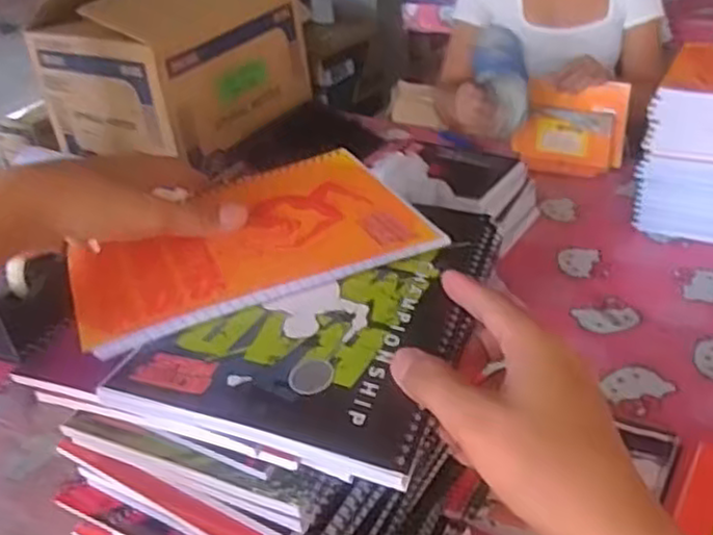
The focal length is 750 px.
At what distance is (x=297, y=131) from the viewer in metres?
1.55

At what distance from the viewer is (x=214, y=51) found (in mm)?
1372

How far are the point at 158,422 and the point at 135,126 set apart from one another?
1.12m

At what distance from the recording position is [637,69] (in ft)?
5.12

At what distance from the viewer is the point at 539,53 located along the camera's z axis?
58.83 inches

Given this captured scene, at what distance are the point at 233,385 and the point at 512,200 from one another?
0.90m

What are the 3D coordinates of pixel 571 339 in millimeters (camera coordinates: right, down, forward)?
(276, 93, 959)

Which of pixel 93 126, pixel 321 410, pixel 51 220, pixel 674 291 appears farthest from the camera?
pixel 93 126

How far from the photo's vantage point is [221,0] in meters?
1.59

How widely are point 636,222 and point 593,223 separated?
6.9cm

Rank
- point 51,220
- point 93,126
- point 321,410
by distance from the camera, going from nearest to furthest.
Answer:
point 321,410 → point 51,220 → point 93,126

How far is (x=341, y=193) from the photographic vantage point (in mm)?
473

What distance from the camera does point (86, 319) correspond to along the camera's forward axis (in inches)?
15.16

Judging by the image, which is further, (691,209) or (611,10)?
(611,10)

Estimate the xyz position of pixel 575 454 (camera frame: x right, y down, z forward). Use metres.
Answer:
(0.083, 0.071, 0.284)

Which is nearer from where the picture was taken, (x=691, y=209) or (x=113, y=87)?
(x=691, y=209)

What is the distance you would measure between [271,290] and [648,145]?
88.6cm

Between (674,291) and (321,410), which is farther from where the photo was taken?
(674,291)

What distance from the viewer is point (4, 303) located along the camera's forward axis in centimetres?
103.9

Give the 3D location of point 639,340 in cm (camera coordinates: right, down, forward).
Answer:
(36.1, 9.4, 95.2)

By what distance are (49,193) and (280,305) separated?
13.3 centimetres

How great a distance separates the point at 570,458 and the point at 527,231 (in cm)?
95.1

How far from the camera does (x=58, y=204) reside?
1.240 feet
